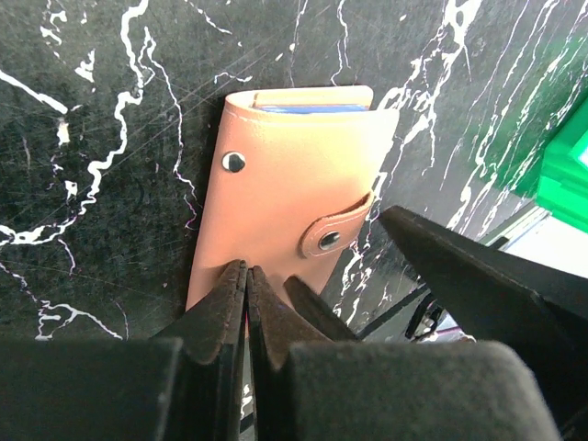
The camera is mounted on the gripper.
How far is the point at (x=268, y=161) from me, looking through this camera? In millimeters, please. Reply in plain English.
The point at (x=268, y=161) lies at roughly 120 millimeters from the camera.
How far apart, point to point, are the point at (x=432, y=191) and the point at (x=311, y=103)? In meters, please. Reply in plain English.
In the real scene, the point at (x=432, y=191) and the point at (x=311, y=103) are separated by 0.161 meters, point to point.
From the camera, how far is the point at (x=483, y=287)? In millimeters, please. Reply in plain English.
In camera coordinates, the point at (x=483, y=287) has a depth of 151 millimeters.
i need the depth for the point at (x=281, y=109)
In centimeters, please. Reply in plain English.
Measured from the camera, the point at (x=281, y=109) is 12.4 centimeters away.
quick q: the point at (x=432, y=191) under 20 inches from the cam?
yes
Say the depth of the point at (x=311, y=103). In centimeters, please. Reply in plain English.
In camera coordinates, the point at (x=311, y=103) has a depth of 13.5 centimeters.
